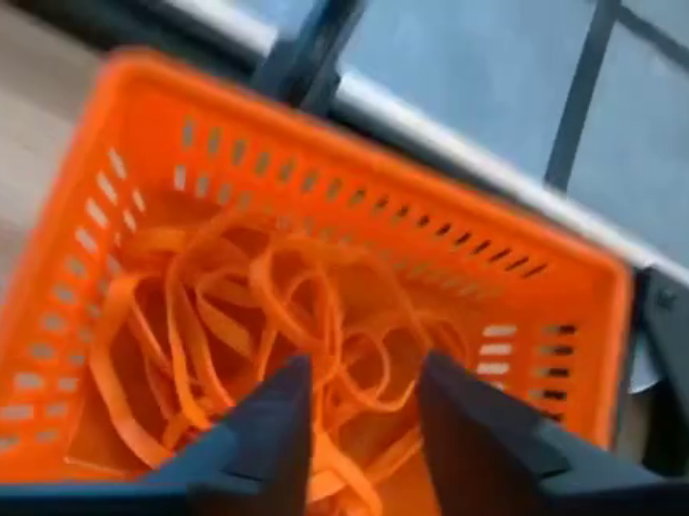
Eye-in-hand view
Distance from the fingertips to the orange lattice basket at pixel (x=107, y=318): 7.8 cm.
